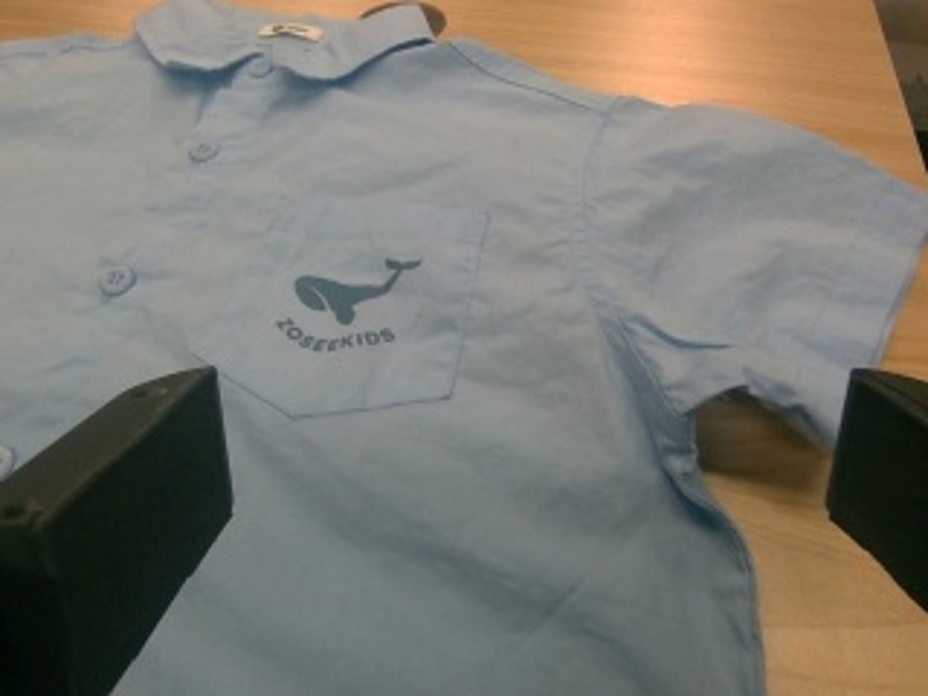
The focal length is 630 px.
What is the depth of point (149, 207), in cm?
25.7
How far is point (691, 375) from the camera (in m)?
0.175
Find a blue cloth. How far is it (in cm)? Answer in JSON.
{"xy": [477, 259], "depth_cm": 23.2}
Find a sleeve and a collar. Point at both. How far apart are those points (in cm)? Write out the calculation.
Sleeve: pixel (755, 233), depth: about 23.7 cm
Collar: pixel (201, 36), depth: about 33.8 cm
Offset in the image plane: about 28.2 cm
Depth offset = 33.8 - 23.7 = 10.1 cm
Total distance = sqrt(offset in the image plane^2 + depth offset^2) = sqrt(28.2^2 + 10.1^2) = 30.0 cm
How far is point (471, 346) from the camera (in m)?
0.208
